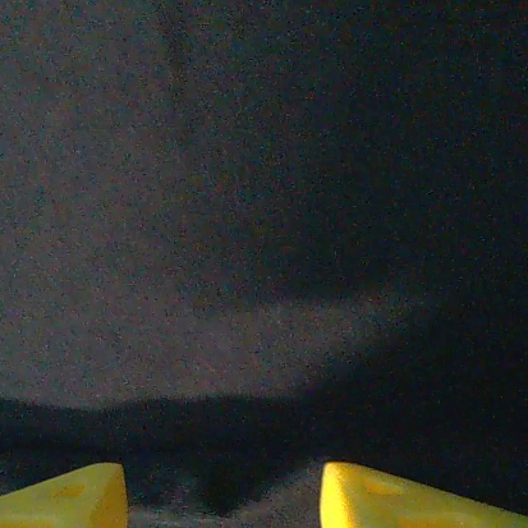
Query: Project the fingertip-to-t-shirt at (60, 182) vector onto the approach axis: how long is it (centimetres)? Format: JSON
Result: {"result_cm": 7.0}
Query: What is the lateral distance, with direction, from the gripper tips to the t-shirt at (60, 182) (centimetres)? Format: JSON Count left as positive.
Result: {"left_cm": 4.5}
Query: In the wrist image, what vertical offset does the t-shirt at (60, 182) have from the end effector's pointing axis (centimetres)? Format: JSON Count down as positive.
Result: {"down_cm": -4.1}
